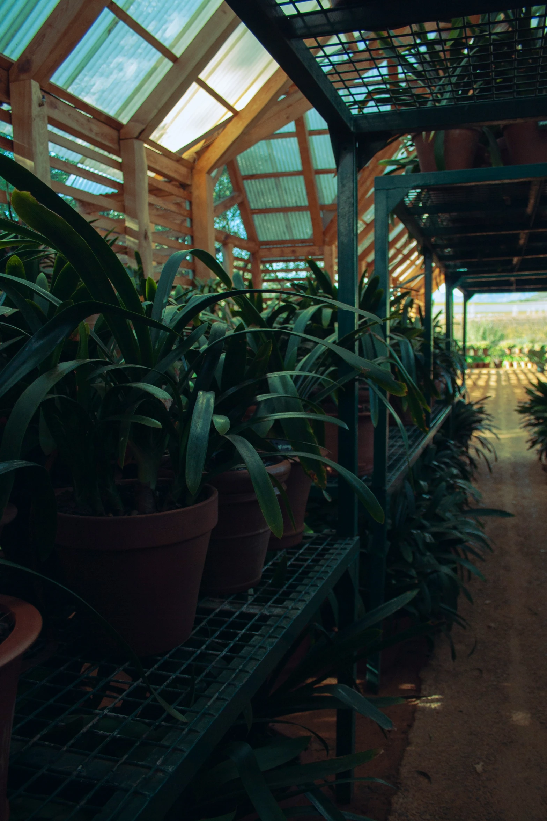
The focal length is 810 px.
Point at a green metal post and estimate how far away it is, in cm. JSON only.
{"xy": [351, 418], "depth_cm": 195.9}
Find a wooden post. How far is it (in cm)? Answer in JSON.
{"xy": [136, 202], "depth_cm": 428.2}
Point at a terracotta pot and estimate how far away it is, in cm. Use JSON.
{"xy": [140, 571], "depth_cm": 139.9}
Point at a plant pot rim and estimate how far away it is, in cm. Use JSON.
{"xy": [141, 515], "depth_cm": 139.2}
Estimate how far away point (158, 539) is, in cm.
139.4
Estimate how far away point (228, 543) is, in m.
1.580
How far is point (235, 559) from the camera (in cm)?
159.1
